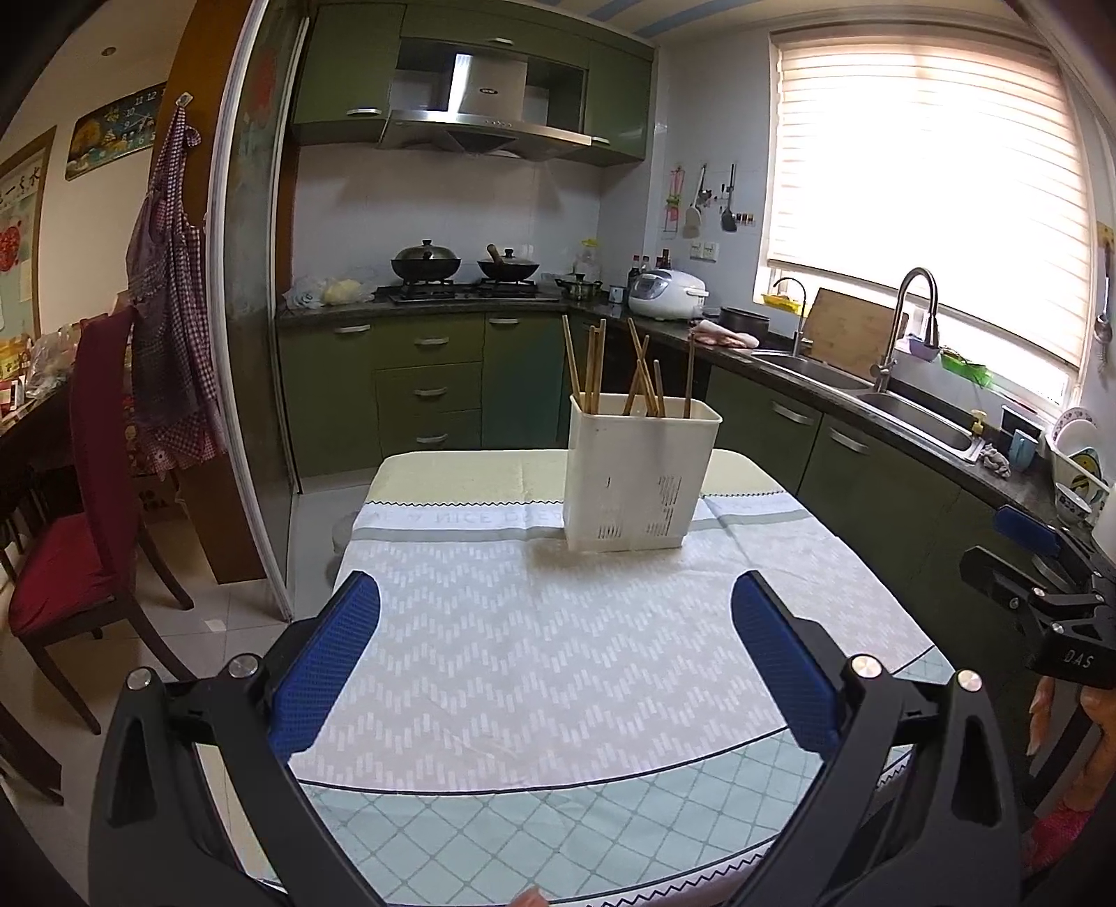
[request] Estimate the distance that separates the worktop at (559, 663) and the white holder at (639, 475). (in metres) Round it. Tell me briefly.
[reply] Between the worktop at (559, 663) and the white holder at (639, 475), the distance is 0.19 metres.
